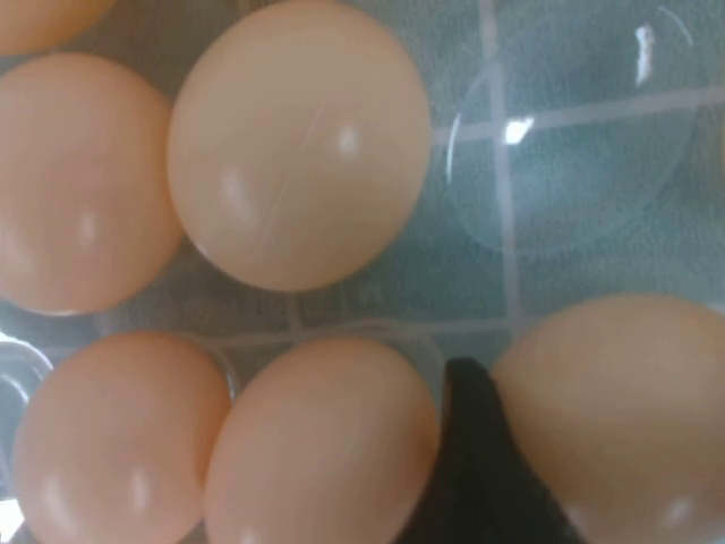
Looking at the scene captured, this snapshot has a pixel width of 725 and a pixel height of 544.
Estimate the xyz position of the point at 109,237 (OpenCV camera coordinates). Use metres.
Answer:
(-0.044, -0.008, 0.124)

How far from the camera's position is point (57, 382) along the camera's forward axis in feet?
0.45

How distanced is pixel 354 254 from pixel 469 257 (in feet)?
0.10

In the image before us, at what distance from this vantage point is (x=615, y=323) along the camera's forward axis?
0.11m

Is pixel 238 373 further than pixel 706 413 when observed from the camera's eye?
Yes

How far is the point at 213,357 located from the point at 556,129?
0.09m

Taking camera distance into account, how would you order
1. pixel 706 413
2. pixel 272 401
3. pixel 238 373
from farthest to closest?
pixel 238 373, pixel 272 401, pixel 706 413

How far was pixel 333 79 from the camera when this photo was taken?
10.5cm

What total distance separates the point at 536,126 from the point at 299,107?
0.05 meters

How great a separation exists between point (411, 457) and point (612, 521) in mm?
32

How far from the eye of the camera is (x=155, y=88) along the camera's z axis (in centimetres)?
13.4

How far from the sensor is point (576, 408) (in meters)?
0.10

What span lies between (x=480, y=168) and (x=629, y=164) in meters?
0.03

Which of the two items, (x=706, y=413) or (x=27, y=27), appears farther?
(x=27, y=27)

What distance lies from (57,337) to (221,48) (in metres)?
0.09

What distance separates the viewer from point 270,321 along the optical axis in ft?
0.50

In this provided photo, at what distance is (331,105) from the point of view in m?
0.10

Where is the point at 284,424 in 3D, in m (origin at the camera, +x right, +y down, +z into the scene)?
(-0.012, 0.025, 0.118)

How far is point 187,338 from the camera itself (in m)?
0.16

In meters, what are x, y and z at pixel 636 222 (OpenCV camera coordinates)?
(0.051, -0.010, 0.125)

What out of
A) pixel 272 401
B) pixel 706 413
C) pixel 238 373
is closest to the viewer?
pixel 706 413

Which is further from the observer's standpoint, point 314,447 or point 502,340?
point 502,340

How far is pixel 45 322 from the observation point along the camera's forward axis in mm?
171
